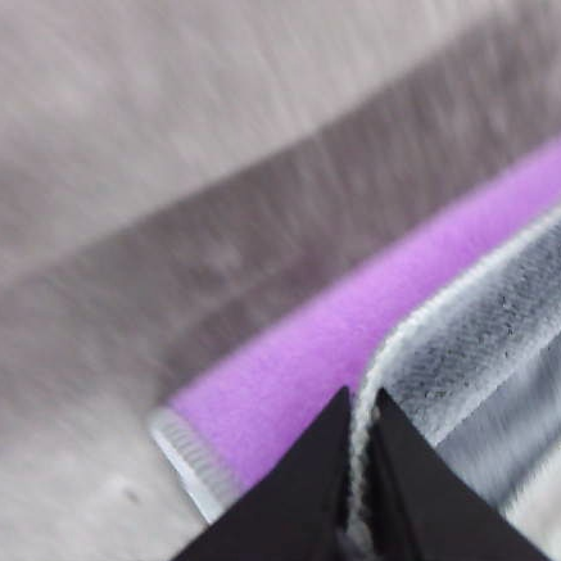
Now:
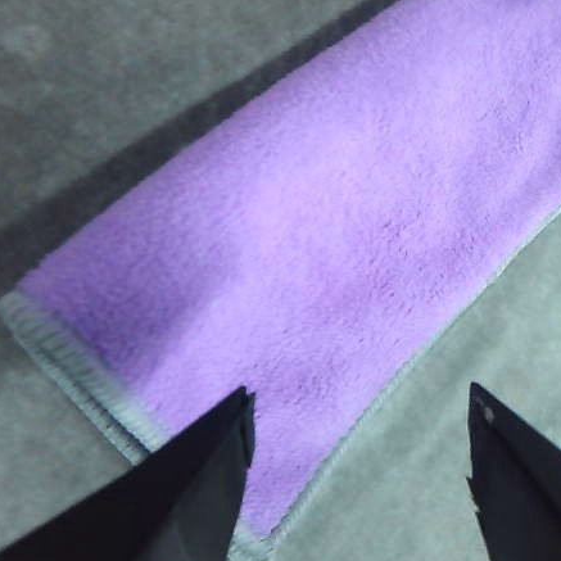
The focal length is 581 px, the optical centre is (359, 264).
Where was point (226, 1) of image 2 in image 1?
[362, 213]
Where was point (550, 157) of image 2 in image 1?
out of view
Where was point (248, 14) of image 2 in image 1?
[377, 221]
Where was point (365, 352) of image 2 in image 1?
hidden
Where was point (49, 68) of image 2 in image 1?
[235, 277]
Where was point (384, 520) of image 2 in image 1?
out of view
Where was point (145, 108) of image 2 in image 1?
[299, 301]
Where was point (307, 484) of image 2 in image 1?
out of view
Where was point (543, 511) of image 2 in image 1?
on the gripper
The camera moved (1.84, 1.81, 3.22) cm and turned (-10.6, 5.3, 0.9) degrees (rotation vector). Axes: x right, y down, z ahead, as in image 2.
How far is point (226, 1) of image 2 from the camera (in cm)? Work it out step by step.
Same point in image 1: (362, 213)
Lens distortion: small
Without the rotation = (362, 213) rotated by (10.6, -5.3, -0.9) degrees = (305, 101)
Shift in y = 101 - 1 = 100 px
Pixels from centre = 101 - 264 = -163 px
Depth = (focal length * move down - pixels from centre * move ahead) / shift = (581 * 1.81 - (-163) * 3.22) / 100 = (1051.61 - (-524.86)) / 100 = 1576.47 / 100 = 15.8 cm
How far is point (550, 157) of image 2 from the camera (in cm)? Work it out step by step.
Same point in image 1: out of view, so can't triangulate
Estimated depth ≈ 25.2 cm
